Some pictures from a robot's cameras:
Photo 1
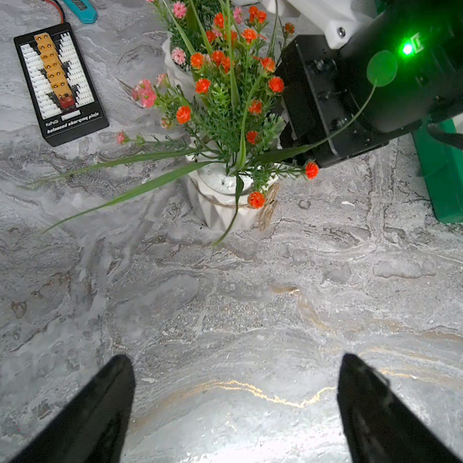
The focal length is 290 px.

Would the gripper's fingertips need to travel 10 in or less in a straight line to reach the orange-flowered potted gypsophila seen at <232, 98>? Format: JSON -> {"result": true}
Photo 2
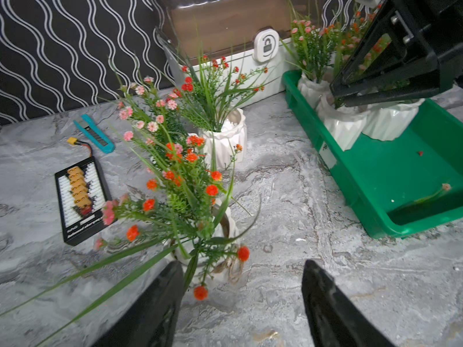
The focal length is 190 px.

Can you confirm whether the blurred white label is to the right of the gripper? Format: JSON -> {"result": true}
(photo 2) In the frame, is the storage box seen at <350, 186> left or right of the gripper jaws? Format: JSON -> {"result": "right"}
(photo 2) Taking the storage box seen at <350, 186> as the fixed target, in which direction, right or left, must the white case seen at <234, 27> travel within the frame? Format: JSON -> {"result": "right"}
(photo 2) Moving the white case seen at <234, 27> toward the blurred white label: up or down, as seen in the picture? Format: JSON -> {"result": "down"}
